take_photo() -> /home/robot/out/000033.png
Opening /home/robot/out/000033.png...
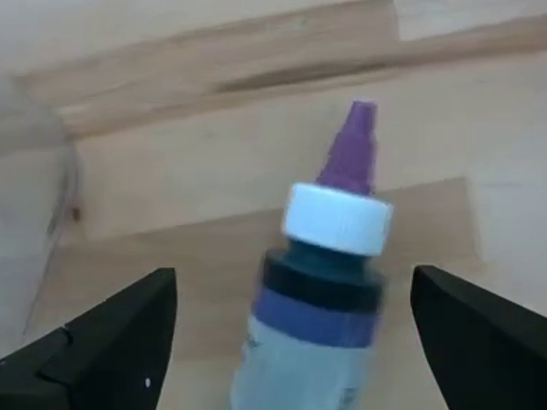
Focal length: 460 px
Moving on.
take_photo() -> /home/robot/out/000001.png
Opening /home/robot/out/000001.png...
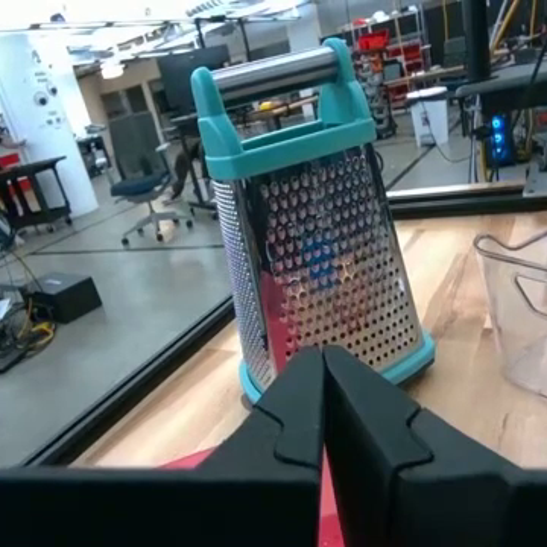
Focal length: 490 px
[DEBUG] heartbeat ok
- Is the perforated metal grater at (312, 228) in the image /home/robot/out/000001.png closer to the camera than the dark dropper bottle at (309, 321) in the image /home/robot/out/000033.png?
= Nope
